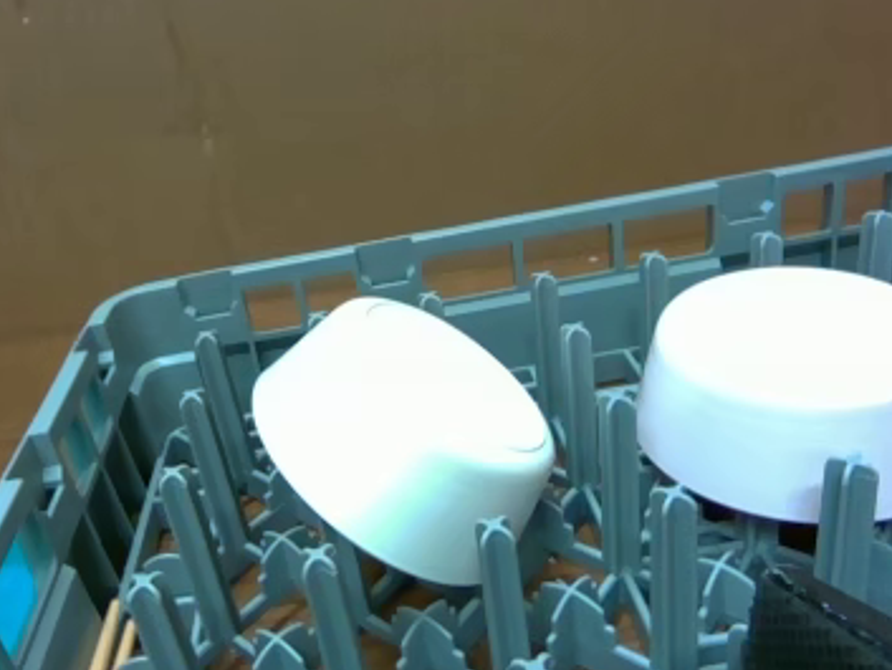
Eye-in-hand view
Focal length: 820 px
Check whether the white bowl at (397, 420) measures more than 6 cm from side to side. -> yes
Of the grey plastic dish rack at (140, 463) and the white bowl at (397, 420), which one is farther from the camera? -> the grey plastic dish rack
